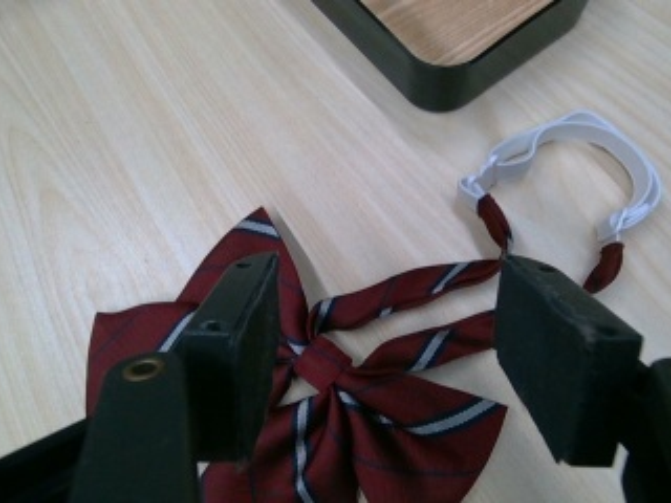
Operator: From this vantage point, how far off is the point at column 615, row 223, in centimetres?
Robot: About 17 centimetres.
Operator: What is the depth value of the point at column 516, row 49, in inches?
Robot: About 7 inches.
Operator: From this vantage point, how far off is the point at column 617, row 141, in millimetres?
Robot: About 178 millimetres.
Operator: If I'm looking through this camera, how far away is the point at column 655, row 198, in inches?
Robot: About 7 inches.
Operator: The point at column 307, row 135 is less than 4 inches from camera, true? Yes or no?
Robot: No.
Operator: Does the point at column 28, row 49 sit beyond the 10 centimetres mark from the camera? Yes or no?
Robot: Yes.
